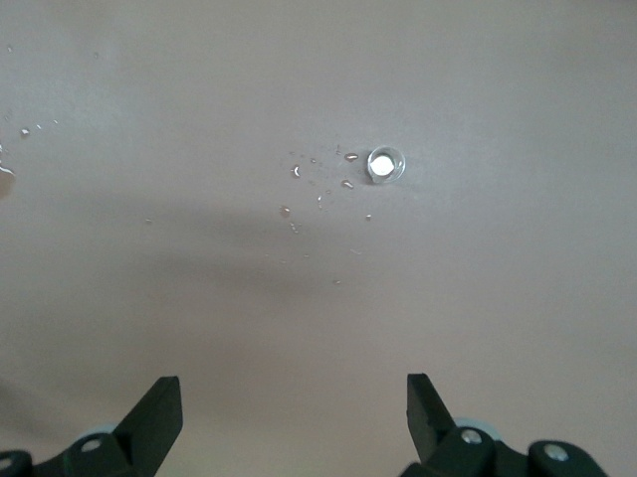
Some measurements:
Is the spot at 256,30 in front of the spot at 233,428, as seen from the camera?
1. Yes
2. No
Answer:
1.
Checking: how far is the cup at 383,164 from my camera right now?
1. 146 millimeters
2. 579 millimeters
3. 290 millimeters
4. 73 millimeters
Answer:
2.
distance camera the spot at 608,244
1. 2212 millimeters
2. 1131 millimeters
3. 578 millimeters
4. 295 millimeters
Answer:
3.
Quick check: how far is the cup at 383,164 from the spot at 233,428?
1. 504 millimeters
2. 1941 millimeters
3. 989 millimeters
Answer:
1.
